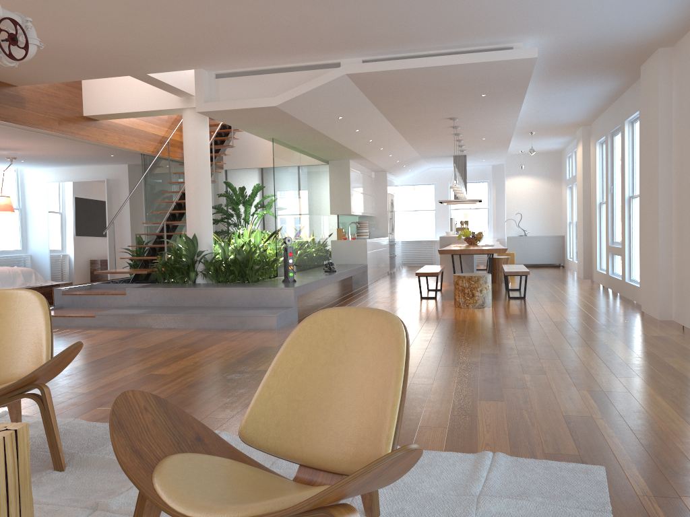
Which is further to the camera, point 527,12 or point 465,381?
point 527,12

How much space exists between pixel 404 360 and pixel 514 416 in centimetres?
162

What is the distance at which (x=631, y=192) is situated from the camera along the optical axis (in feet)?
25.9

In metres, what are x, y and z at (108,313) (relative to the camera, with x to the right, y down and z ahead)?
(-2.59, 0.60, 6.53)

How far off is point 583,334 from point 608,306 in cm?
200

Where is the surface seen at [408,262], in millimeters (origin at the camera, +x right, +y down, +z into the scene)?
(1654, 97, 15686)

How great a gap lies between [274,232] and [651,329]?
4.89m

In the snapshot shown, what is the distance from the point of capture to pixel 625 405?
3.25 metres

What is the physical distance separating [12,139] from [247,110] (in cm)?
401

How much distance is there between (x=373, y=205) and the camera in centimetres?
1309

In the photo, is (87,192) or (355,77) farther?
(87,192)

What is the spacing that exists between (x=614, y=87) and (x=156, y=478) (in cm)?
772

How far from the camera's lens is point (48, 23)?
4.78 metres

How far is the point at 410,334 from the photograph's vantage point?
5569mm

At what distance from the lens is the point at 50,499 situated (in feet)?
7.38

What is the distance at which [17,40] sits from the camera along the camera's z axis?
381 centimetres

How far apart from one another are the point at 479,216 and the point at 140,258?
31.3ft

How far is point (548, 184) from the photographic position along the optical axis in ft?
47.2

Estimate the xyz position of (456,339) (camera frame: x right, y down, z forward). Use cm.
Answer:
(99, 72, 528)

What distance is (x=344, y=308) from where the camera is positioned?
2001 mm

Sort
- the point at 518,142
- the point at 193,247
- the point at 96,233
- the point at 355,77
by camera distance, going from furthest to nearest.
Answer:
1. the point at 518,142
2. the point at 96,233
3. the point at 193,247
4. the point at 355,77

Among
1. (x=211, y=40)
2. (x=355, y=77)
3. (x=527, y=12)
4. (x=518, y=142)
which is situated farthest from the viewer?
(x=518, y=142)

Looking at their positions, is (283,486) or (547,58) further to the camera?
(547,58)
